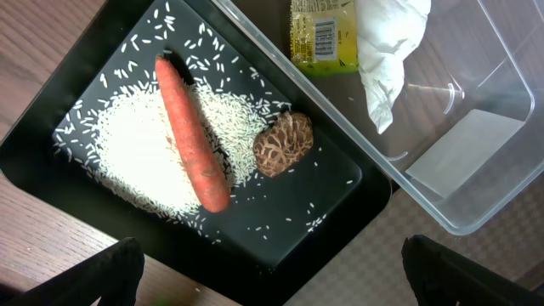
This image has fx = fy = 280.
Can I get the width of the carrot? -> 2.3 centimeters.
Sanity check: how long is the carrot really? -> 13.2 centimeters.
How long would a straight line from the napkin seen at (387, 42) to the wrapper seen at (323, 35) be? -> 5.8 centimeters.
